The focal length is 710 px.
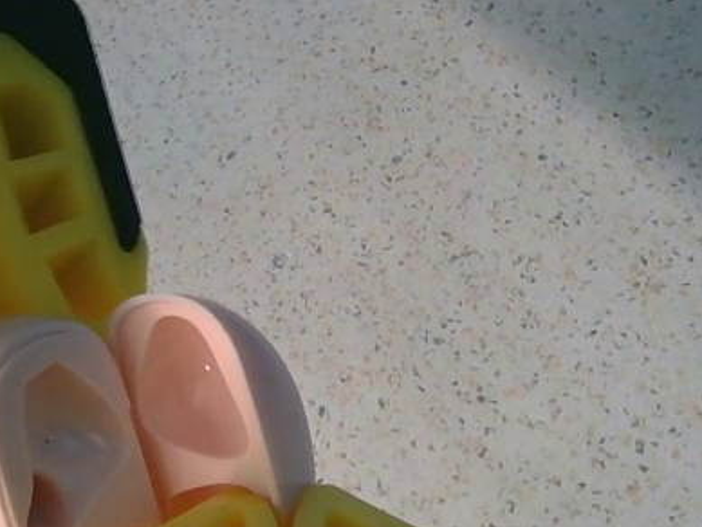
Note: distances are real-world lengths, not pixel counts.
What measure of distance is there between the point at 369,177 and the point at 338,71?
0.06 meters

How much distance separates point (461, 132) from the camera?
0.32 meters

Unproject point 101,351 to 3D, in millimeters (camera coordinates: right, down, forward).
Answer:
(-30, 11, 83)

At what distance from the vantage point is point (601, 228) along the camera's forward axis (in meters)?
0.30

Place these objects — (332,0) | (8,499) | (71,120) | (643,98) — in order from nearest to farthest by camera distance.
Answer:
(8,499) → (71,120) → (643,98) → (332,0)

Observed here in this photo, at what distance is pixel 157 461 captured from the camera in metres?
0.09

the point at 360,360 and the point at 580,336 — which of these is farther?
the point at 360,360

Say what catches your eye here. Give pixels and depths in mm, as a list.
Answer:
- open lid (210,401): 87 mm

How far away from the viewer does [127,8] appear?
40.2cm

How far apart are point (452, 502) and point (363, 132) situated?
0.17m

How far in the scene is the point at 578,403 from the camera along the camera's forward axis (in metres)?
0.28

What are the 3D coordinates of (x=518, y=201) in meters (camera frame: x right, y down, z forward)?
(0.070, -0.026, 0.308)

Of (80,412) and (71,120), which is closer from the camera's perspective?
(80,412)

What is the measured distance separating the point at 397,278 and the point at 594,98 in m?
0.11

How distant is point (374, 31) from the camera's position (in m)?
0.35

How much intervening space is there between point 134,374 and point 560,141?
0.851 feet

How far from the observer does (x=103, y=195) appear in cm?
10.4

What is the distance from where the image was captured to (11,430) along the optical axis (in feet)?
0.23
